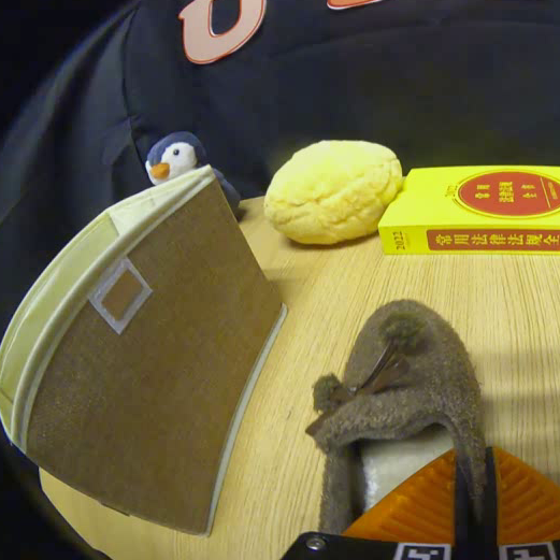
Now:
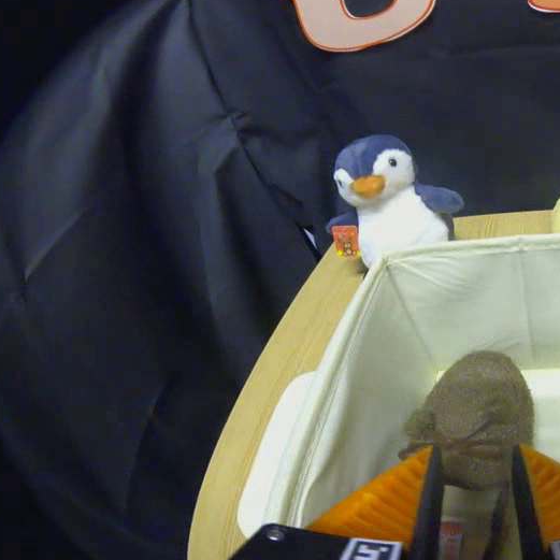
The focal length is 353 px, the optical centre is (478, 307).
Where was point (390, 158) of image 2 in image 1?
[175, 149]
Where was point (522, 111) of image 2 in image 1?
[320, 98]
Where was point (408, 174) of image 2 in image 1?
[189, 160]
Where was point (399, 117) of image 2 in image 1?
[238, 112]
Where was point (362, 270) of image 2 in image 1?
hidden
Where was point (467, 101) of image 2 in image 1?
[280, 94]
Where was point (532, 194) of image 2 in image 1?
hidden
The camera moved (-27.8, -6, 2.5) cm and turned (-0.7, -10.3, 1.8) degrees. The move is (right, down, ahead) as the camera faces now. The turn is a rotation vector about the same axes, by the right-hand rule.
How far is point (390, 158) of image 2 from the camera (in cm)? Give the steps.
In image 1: (175, 149)
Lens distortion: too large to triangulate
Depth by eye ≈ 35.3 cm
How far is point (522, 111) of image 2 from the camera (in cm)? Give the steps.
In image 1: (320, 98)
Lens distortion: too large to triangulate
Depth by eye ≈ 48.8 cm
